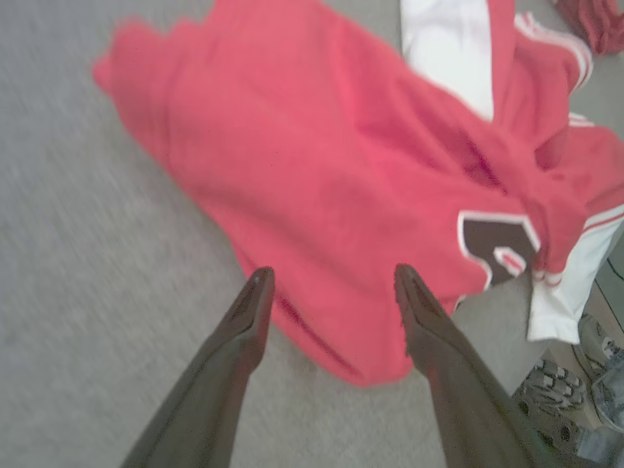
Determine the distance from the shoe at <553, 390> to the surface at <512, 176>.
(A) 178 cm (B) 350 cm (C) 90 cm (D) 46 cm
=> D
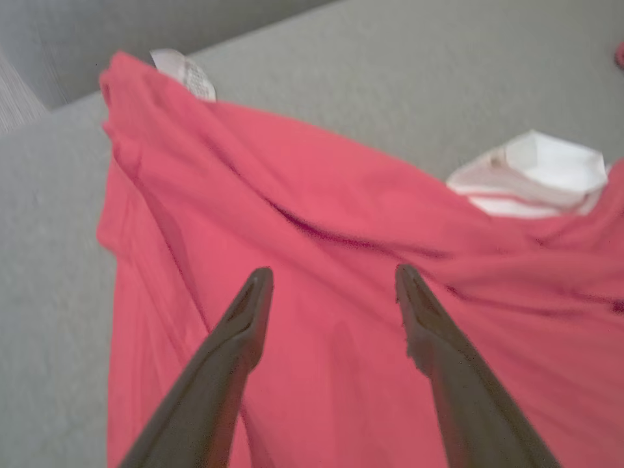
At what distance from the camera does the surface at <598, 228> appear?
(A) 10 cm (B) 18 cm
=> B
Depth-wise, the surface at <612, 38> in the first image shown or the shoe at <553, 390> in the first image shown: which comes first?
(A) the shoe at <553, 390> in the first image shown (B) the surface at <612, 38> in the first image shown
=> B
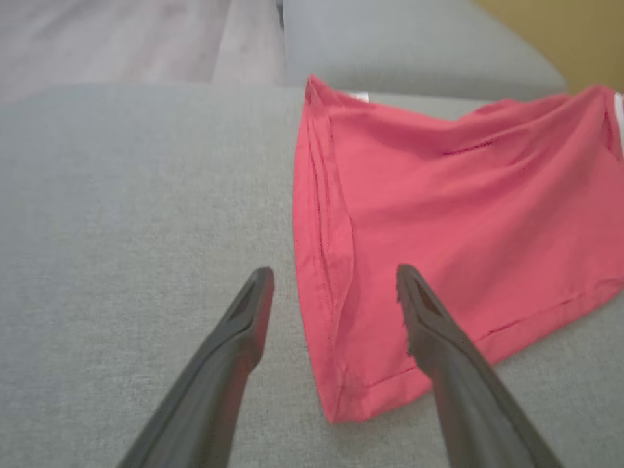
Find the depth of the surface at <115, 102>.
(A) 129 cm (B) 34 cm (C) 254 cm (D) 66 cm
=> B
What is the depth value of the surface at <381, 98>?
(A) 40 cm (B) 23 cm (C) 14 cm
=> A
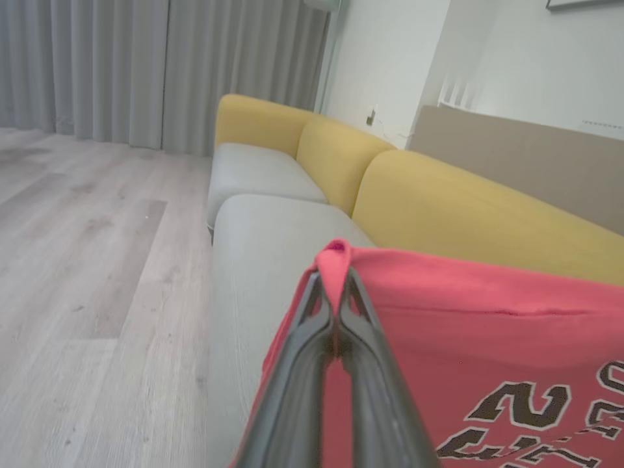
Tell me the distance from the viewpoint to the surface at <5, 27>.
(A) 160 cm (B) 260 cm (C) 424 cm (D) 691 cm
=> B
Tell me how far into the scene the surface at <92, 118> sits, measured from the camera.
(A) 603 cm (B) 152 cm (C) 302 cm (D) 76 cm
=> C
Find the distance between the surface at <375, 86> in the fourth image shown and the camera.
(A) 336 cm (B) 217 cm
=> B
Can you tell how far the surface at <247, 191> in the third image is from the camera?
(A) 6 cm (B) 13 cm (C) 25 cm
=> C
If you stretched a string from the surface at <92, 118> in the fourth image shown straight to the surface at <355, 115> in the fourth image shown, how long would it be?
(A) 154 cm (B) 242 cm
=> B
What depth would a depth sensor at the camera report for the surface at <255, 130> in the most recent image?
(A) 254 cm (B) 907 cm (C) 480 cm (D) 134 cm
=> A
